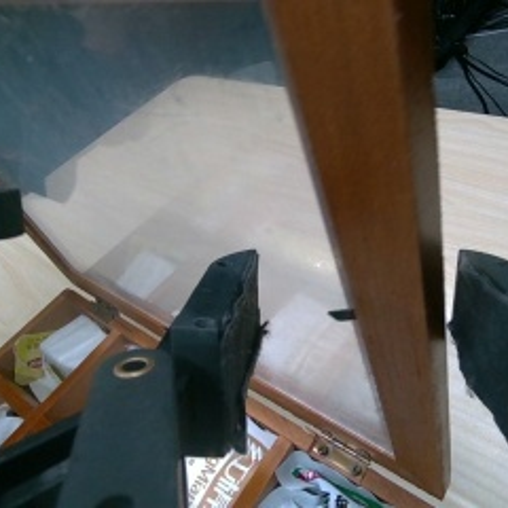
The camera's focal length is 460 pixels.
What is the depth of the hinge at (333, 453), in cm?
18.6
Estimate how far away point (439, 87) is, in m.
1.636
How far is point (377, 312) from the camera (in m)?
0.086
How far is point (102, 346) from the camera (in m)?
0.260
